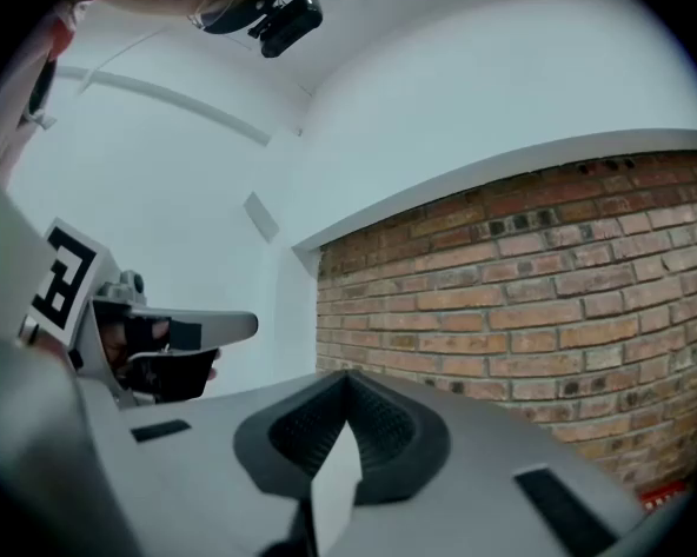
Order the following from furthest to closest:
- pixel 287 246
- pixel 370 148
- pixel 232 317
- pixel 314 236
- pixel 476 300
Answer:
pixel 287 246
pixel 314 236
pixel 370 148
pixel 476 300
pixel 232 317

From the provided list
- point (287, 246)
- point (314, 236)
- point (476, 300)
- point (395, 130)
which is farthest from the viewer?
point (287, 246)

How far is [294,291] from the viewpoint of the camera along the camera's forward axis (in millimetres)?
767

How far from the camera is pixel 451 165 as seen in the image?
1.145 feet

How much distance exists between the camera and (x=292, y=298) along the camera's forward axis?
750mm

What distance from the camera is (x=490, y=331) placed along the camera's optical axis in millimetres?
356

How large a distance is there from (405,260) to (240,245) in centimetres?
72.8

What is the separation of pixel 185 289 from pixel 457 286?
3.114 ft

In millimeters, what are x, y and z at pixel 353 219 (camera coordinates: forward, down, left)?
(586, -201, -18)

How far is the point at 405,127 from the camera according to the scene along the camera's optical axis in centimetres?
45.0

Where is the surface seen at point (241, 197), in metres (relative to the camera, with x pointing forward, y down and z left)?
(0.782, -0.418, 0.546)

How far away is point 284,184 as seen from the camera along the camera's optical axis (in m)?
0.825

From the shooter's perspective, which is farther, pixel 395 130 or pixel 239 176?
pixel 239 176

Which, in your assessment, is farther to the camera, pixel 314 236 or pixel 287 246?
pixel 287 246

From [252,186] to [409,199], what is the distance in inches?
32.38

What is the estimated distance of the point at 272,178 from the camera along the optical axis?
787 millimetres

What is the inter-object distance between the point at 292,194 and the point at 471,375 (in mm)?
1042

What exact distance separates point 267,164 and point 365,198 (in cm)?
72.5

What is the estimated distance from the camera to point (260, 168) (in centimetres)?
85.0

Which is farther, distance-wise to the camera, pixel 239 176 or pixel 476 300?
pixel 239 176

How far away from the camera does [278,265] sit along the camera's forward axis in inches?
28.88

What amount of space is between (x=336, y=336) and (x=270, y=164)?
98.0 centimetres

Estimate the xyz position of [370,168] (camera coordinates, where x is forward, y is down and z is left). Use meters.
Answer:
(0.526, -0.359, -0.072)
